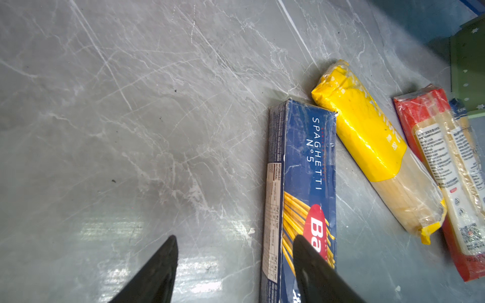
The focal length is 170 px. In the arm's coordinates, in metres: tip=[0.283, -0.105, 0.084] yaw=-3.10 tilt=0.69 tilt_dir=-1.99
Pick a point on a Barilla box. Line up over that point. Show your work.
Barilla box: at (300, 177)
Spot straight below the gripper: (207, 216)
Offset right in the image ≈ 0.081 m
Offset up in the image ≈ 0.035 m
Image right, in the arm's axes = (cos(yaw), sin(yaw)) = (cos(-3.10), sin(-3.10)) = (-0.999, -0.042)
Image up, in the arm's axes = (-sin(yaw), cos(yaw)) = (0.042, -0.999)
Move = offset right × image right + offset up × image up = 0.081 × (-0.999, -0.042) + 0.035 × (0.042, -0.999) = (-0.079, -0.038) m
Target = tip + move = (0.283, -0.105) + (-0.079, -0.038) = (0.204, -0.143) m
Length of the move = √((-0.079)² + (-0.038)²) = 0.088 m
Lined up already (within 0.02 m)? 0.088 ≥ 0.02, so no
